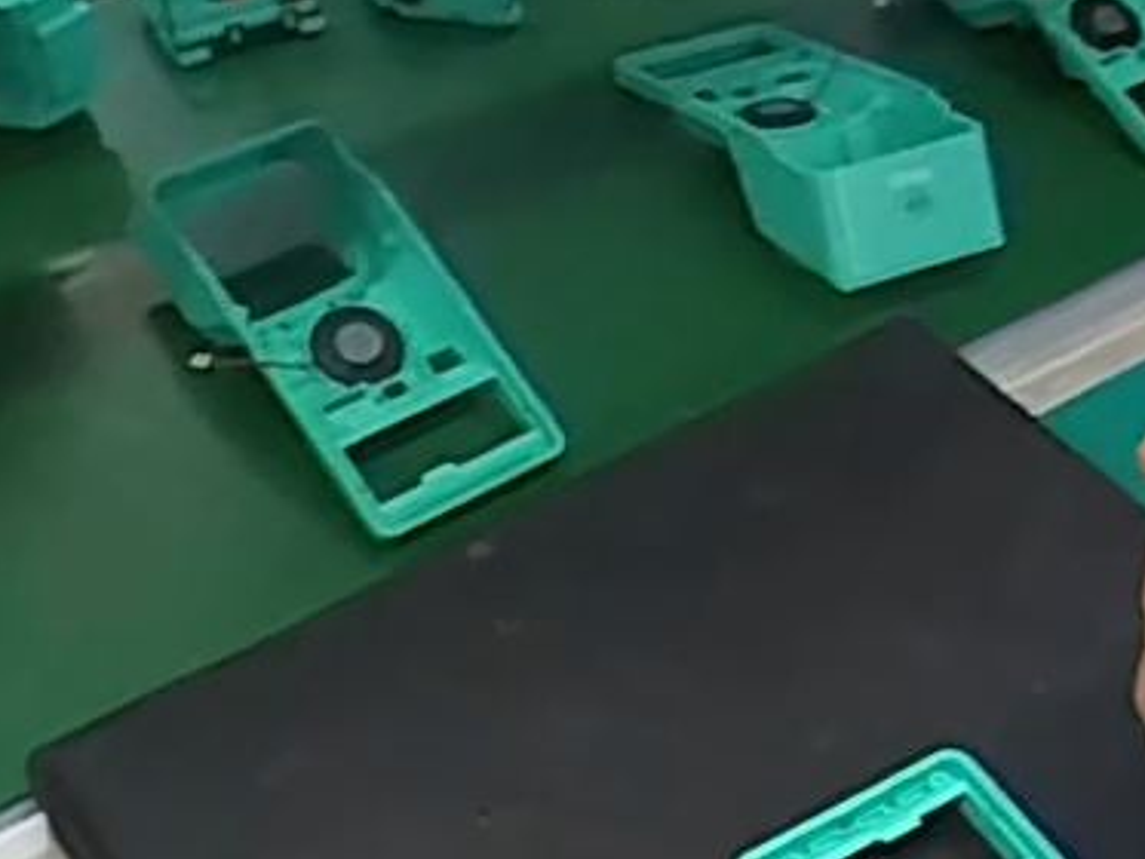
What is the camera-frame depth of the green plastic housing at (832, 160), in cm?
76.5
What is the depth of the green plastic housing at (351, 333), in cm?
68.3
